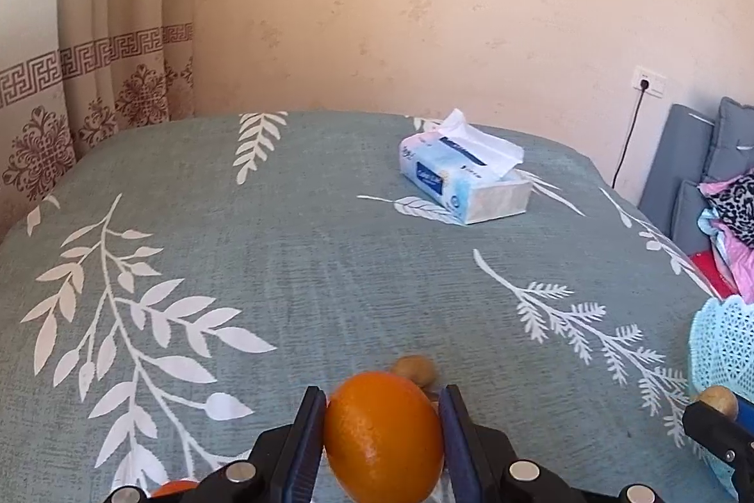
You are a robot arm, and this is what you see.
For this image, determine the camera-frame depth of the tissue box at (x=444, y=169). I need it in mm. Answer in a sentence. The tissue box at (x=444, y=169) has a depth from the camera of 371 mm.
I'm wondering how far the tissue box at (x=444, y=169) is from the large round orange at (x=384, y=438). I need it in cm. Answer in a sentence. The distance from the large round orange at (x=384, y=438) to the tissue box at (x=444, y=169) is 31.9 cm.
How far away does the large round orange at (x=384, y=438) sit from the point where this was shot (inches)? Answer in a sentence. The distance between the lens and the large round orange at (x=384, y=438) is 4.1 in.
